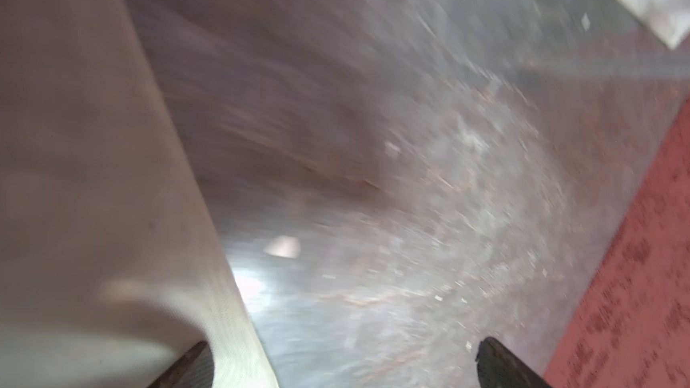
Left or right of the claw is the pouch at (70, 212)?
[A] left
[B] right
[A]
